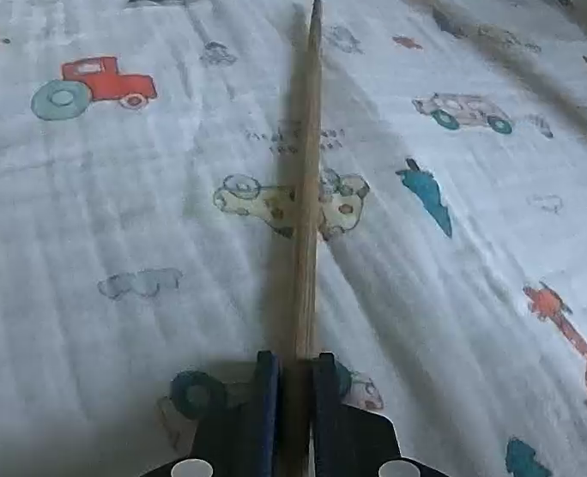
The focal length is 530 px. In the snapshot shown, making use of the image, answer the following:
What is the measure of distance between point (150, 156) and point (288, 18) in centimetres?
11.9

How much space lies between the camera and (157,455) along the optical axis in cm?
10.9

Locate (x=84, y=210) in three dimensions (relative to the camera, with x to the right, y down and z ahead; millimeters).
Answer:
(-60, -8, 143)

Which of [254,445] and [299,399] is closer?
[254,445]

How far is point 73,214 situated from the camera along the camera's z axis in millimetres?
142

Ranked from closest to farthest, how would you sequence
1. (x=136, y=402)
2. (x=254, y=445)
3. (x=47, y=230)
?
(x=254, y=445) < (x=136, y=402) < (x=47, y=230)

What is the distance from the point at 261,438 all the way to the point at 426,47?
231mm

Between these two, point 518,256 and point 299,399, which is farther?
point 518,256

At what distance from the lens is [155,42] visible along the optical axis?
201mm

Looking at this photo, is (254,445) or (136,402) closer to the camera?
(254,445)

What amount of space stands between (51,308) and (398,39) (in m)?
0.212

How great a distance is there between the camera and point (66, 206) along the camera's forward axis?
0.142 metres

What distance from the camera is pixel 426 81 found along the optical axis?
236mm

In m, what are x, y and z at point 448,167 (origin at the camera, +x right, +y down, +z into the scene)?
(0.060, -0.027, 0.198)

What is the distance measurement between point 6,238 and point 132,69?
3.43 inches

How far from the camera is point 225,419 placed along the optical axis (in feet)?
0.317

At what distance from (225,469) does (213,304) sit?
5.9cm

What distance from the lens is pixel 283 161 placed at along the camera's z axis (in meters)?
0.174

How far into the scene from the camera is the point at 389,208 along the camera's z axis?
172 mm

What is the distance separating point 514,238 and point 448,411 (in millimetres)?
79

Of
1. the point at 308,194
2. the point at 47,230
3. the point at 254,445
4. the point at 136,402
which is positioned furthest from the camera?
the point at 308,194

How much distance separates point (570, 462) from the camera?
131 millimetres

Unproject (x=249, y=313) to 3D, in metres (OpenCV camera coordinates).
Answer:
(-0.012, 0.020, 0.137)
